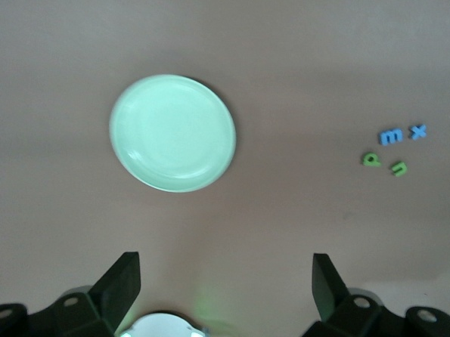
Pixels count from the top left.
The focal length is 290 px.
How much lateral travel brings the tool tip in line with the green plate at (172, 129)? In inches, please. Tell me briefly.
From here, 4.5in to the left.
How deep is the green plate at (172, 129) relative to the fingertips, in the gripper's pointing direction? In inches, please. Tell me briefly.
13.6in forward.
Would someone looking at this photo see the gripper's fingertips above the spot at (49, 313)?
Yes.
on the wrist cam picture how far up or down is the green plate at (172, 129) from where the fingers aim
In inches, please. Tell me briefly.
A correction of 3.2in up.
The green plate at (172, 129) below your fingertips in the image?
No.
